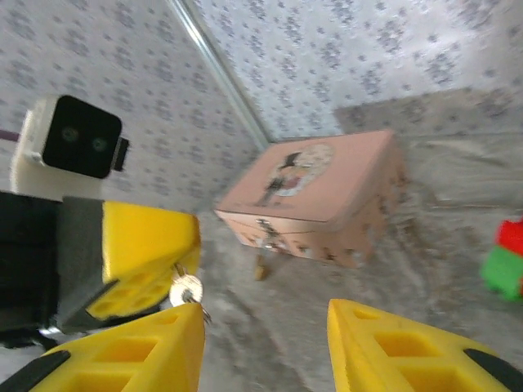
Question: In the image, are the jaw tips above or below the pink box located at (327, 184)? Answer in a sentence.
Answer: The jaw tips appear below the pink box located at (327, 184) in the image.

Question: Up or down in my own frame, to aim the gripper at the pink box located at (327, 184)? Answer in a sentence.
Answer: Go down.

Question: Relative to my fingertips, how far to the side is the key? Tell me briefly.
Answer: Maybe 1.0 in to the left.

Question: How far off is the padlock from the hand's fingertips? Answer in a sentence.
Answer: That's about 14.9 in.

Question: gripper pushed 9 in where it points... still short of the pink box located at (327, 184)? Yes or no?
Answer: Yes

